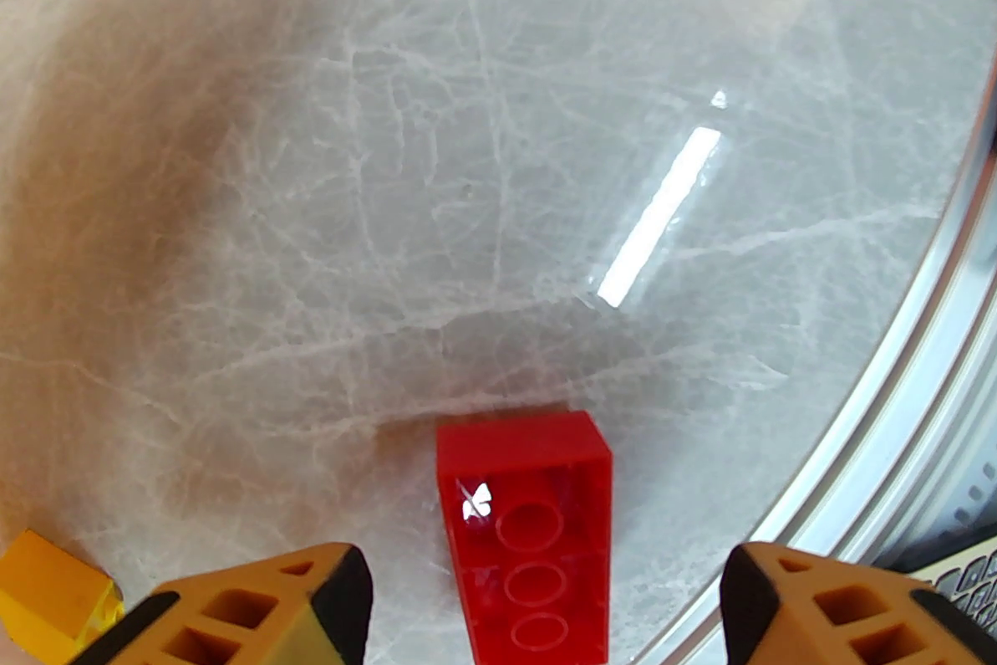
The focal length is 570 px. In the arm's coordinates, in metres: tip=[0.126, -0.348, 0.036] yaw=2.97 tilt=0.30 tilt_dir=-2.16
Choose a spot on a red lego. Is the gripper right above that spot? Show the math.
Red lego: at (525, 488)
Spot straight below the gripper: (498, 526)
Gap right in the image ≈ 0.005 m
Gap up in the image ≈ 0.009 m
Image right, in the arm's axes = (cos(yaw), sin(yaw)) = (cos(2.97), sin(2.97)) = (-0.985, 0.171)
Image up, in the arm's axes = (-sin(yaw), cos(yaw)) = (-0.171, -0.985)
Move = gap right × image right + gap up × image up = 0.005 × (-0.985, 0.171) + 0.009 × (-0.171, -0.985) = (-0.006, -0.008) m
Target = tip + move = (0.126, -0.348) + (-0.006, -0.008) = (0.120, -0.356) m
Distance to move = √((-0.006)² + (-0.008)²) = 0.010 m
Lined up (within 0.02 m)? 0.010 < 0.02, so yes
